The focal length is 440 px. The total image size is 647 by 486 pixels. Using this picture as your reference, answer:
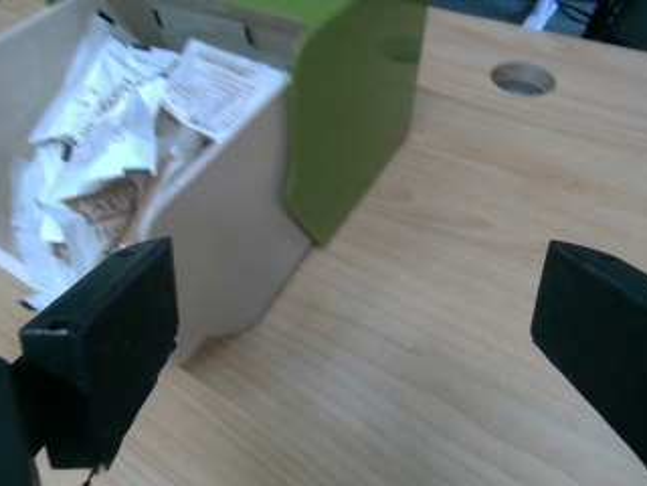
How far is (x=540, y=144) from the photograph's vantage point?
0.306 metres

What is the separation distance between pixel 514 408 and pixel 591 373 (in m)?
0.133

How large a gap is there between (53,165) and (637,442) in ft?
0.768

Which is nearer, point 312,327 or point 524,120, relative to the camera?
point 312,327

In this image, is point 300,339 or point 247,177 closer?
point 247,177

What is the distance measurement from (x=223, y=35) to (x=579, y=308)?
0.208m

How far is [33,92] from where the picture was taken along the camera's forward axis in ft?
0.669

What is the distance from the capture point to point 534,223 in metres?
0.263

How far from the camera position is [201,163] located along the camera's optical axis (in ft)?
0.437

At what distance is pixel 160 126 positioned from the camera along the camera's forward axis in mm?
198

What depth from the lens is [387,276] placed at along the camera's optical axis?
9.51 inches

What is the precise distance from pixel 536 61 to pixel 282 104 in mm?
307

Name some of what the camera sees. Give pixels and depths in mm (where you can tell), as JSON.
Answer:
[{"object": "box wall", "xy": [231, 213], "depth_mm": 160}, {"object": "green lid", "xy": [352, 96], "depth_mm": 202}, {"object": "sachets", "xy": [110, 122]}]

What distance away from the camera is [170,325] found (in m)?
0.089

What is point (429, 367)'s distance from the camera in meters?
0.210

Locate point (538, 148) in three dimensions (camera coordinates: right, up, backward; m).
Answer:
(0.147, 0.064, -0.304)

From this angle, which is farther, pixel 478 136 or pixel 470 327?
pixel 478 136

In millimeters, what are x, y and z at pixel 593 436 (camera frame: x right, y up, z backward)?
(115, -83, -190)
